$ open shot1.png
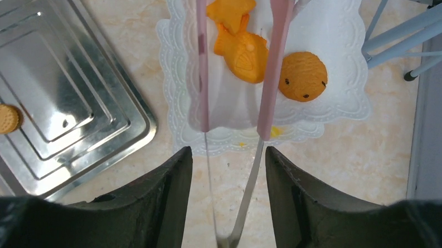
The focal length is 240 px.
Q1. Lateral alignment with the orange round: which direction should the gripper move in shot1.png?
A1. right

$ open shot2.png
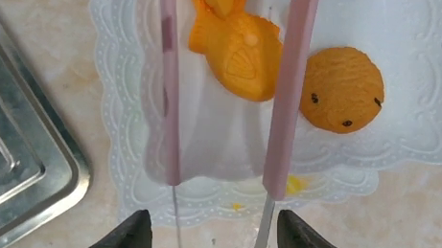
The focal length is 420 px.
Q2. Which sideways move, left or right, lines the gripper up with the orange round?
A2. right

